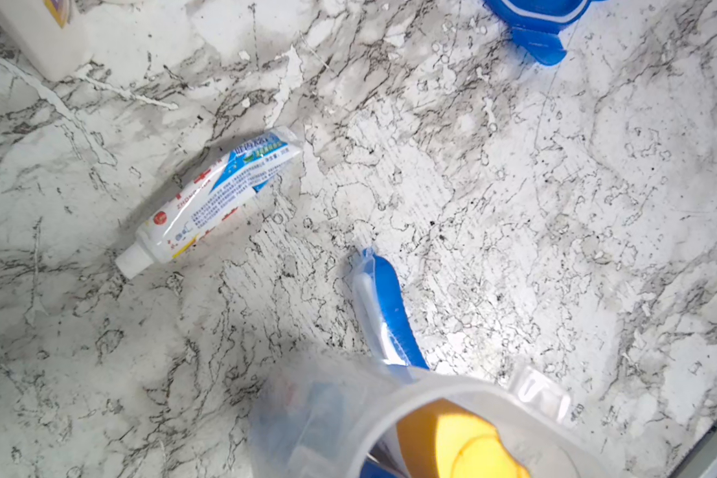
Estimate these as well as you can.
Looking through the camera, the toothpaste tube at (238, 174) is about 20.3 cm away.
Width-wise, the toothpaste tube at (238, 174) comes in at 2.1 cm.
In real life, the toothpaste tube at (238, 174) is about 9.5 cm long.
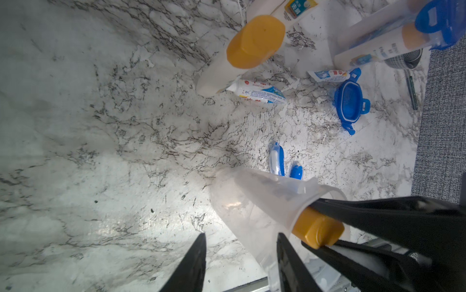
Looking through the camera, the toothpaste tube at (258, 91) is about 22.3 cm away.
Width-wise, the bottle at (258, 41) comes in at 2.1 cm.
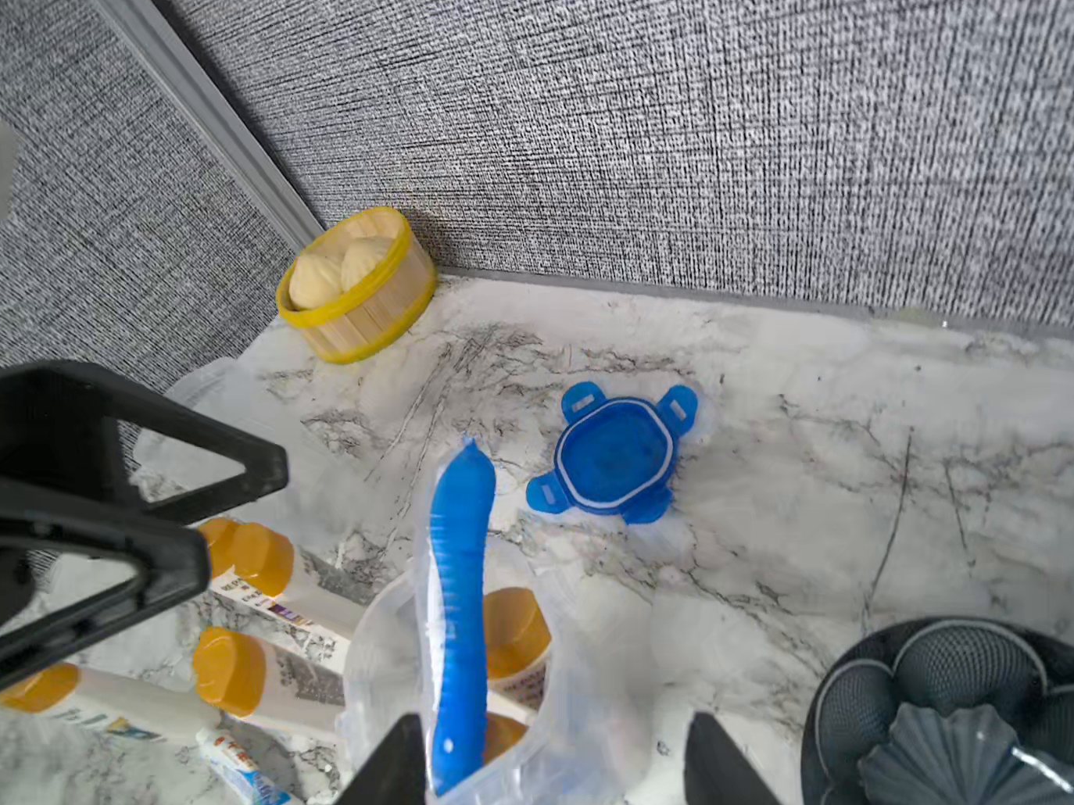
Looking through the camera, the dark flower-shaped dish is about 19.5 cm away.
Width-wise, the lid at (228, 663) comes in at 3.3 cm.
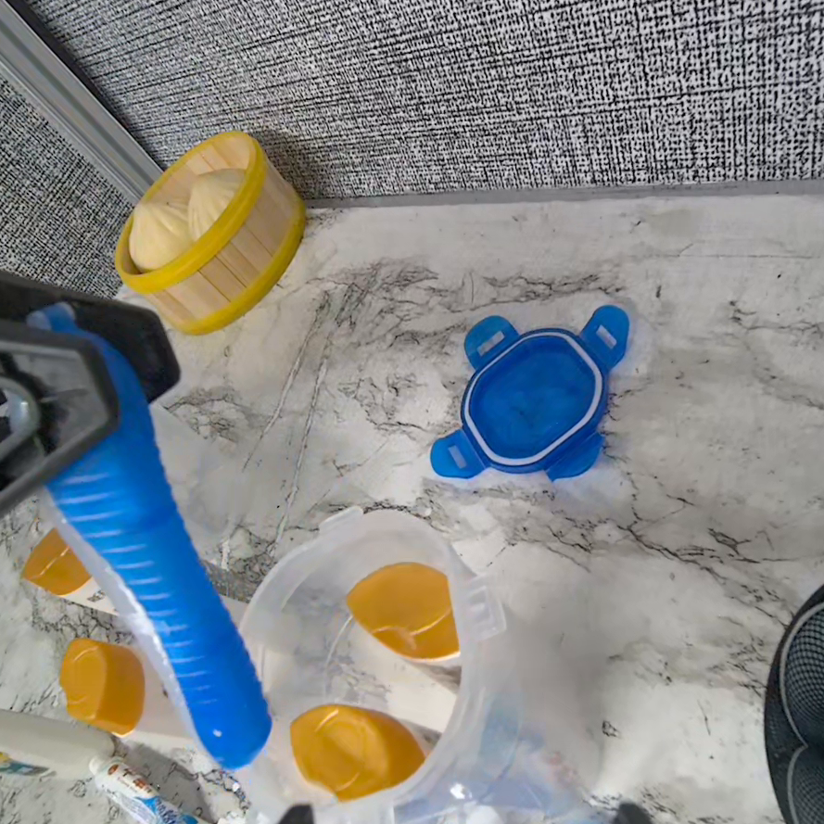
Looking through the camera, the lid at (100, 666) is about 24.4 cm away.
